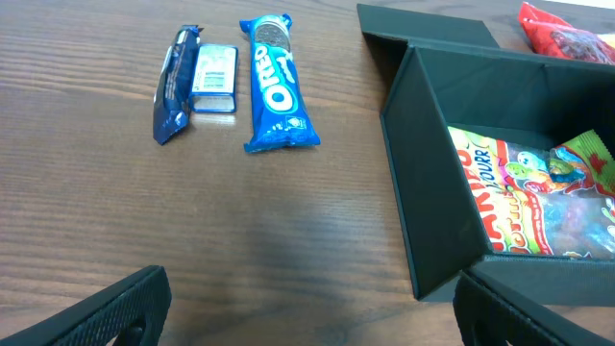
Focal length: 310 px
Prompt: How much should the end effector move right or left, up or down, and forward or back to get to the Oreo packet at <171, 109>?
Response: left: 4 in / up: 0 in / forward: 7 in

